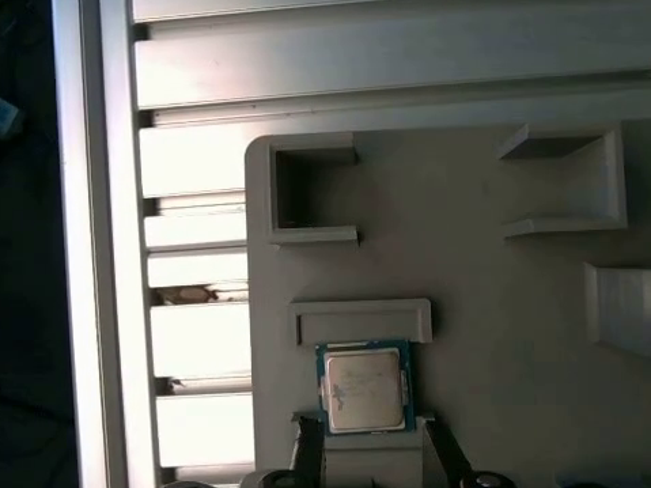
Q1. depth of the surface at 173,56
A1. In camera coordinates, the surface at 173,56 has a depth of 24 centimetres.

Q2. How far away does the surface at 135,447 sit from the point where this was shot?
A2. The surface at 135,447 lies at roughly 24 centimetres from the camera.

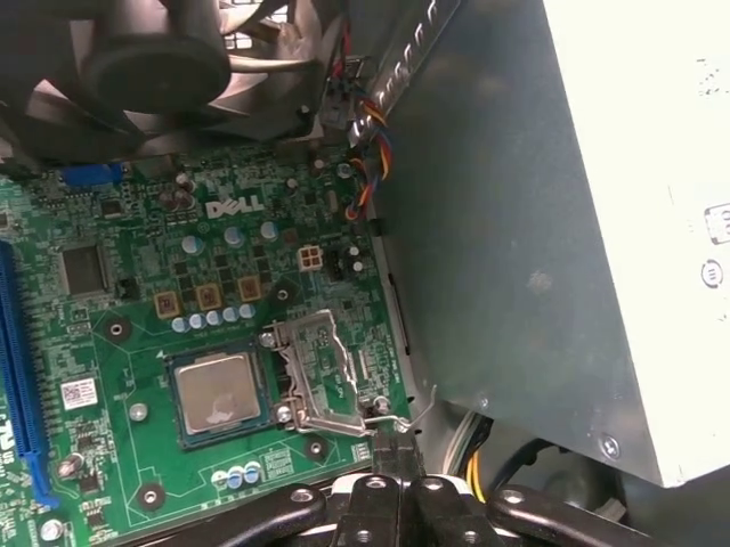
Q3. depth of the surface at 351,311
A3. In camera coordinates, the surface at 351,311 has a depth of 22 centimetres.

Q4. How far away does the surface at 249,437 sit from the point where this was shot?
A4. The surface at 249,437 lies at roughly 21 centimetres from the camera.

